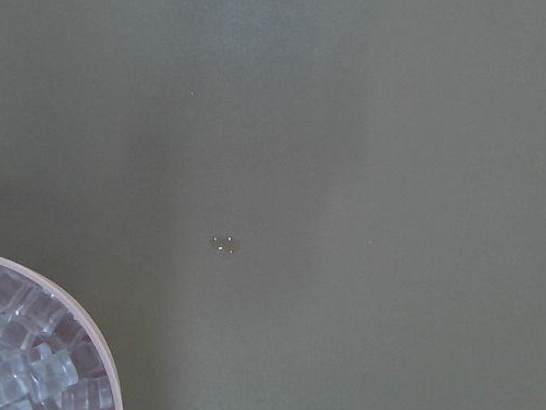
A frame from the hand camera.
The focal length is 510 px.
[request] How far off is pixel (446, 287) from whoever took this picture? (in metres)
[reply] 0.395 metres
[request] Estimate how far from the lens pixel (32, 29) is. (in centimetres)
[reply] 37.1 centimetres
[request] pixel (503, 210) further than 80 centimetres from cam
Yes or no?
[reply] no
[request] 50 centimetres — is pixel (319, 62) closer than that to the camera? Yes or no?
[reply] yes
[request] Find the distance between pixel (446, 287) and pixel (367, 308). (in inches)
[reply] 2.5 inches
